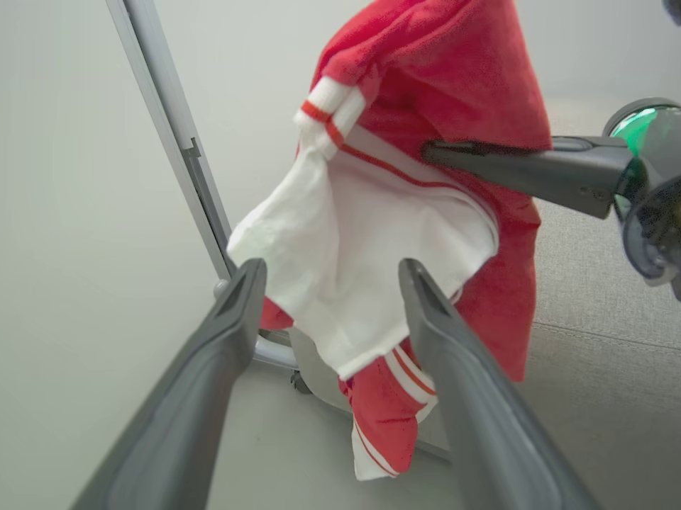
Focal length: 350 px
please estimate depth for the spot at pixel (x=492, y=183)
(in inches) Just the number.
6.5

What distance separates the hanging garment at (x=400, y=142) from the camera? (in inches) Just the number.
6.6

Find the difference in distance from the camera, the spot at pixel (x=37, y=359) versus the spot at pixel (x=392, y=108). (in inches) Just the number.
10.5

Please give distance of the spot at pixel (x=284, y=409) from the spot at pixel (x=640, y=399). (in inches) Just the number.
22.8

